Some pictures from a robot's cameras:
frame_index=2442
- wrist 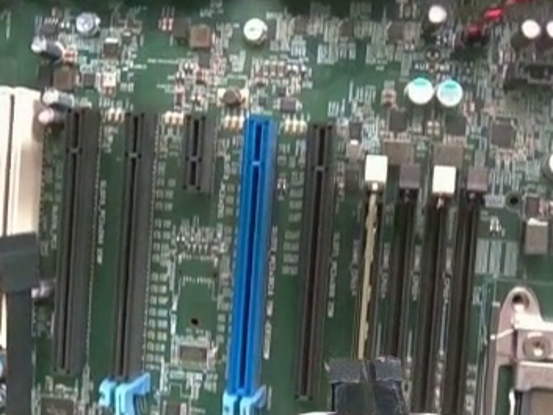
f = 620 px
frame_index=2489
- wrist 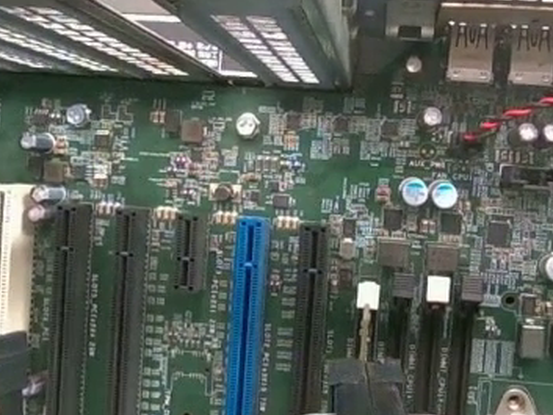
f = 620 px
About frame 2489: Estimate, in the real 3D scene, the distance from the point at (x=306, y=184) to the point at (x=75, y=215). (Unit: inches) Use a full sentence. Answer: Measured in 3D, the distance from the point at (x=306, y=184) to the point at (x=75, y=215) is 3.0 inches.
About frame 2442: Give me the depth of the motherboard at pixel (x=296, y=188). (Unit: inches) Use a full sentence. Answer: Looking through the camera, the motherboard at pixel (x=296, y=188) is about 8.1 inches away.
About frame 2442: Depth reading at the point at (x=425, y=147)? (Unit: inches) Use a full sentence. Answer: The point at (x=425, y=147) lies at roughly 7.8 inches from the camera.
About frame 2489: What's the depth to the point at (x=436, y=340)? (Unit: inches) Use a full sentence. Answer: The picture puts the point at (x=436, y=340) at a depth of 7.7 inches.
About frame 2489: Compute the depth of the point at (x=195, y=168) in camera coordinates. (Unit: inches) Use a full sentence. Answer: Relative to the camera, the point at (x=195, y=168) sits at a depth of 8.2 inches.
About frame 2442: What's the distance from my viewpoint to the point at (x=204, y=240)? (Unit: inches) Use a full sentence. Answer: The picture puts the point at (x=204, y=240) at a depth of 8.4 inches.
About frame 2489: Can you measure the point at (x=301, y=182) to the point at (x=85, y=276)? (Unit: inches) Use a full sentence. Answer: The real-world distance between the point at (x=301, y=182) and the point at (x=85, y=276) is approximately 3.1 inches.
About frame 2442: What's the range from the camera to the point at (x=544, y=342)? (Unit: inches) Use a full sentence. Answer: The point at (x=544, y=342) lies at roughly 7.4 inches from the camera.
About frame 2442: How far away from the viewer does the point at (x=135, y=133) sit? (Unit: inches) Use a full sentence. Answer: Looking through the camera, the point at (x=135, y=133) is about 8.1 inches away.
